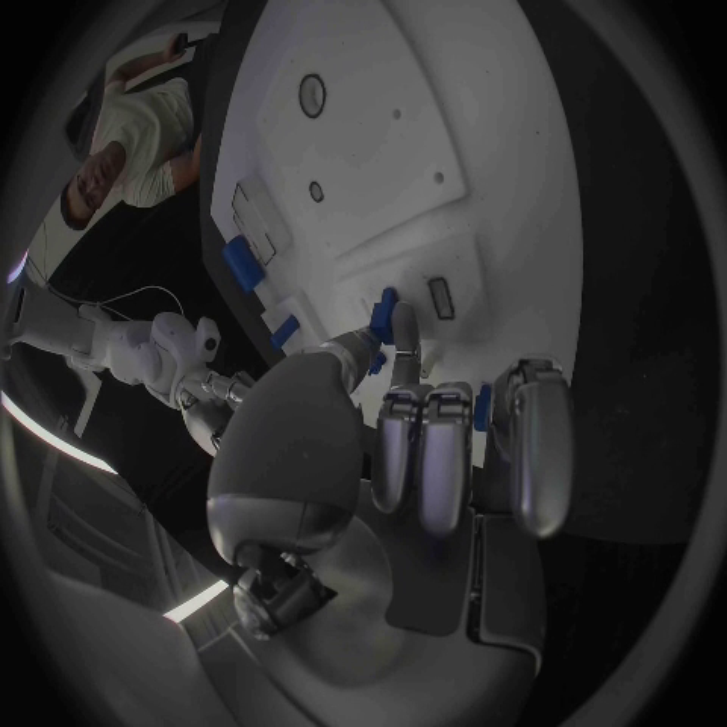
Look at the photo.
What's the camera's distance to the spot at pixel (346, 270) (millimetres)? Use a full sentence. From the viewpoint of this photo, the spot at pixel (346, 270) is 158 mm away.
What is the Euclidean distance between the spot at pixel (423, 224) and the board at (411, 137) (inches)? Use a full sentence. As the crow flies, the spot at pixel (423, 224) to the board at (411, 137) is 1.6 in.
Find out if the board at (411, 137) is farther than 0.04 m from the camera yes
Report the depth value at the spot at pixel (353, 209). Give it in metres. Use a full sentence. The distance from the camera to the spot at pixel (353, 209) is 0.111 m.
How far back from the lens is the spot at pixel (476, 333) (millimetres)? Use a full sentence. The spot at pixel (476, 333) sits 112 mm from the camera.
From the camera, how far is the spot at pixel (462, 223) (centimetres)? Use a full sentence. The camera is separated from the spot at pixel (462, 223) by 8.8 cm.
